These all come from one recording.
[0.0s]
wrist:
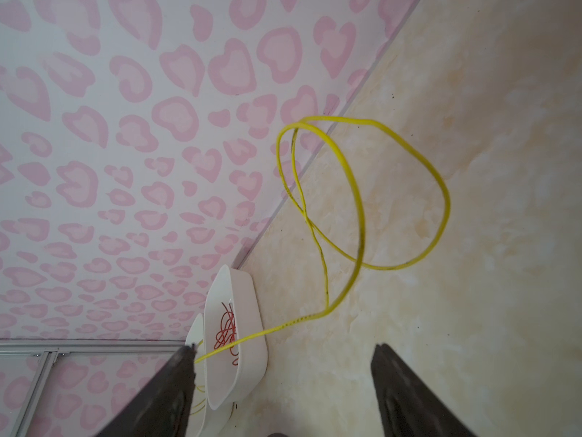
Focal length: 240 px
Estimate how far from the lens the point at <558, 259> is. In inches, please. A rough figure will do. 7 inches
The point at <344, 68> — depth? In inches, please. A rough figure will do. 16 inches
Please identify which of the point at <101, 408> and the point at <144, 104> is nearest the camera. The point at <144, 104>
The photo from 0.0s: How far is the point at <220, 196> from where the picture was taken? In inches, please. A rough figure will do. 21 inches
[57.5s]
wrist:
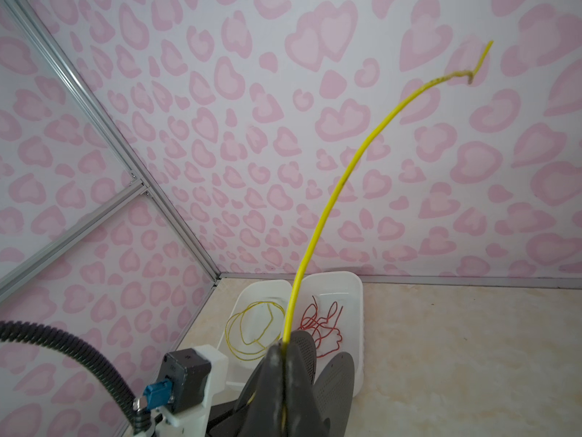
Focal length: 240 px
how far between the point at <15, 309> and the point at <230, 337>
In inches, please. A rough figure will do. 18 inches
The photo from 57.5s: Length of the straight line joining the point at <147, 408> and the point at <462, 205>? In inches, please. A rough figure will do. 21 inches
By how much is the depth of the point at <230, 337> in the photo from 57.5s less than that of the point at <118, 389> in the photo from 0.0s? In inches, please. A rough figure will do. 6 inches
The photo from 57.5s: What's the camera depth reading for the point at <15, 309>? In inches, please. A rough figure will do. 19 inches
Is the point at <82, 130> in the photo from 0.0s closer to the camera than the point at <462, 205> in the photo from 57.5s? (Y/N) Y
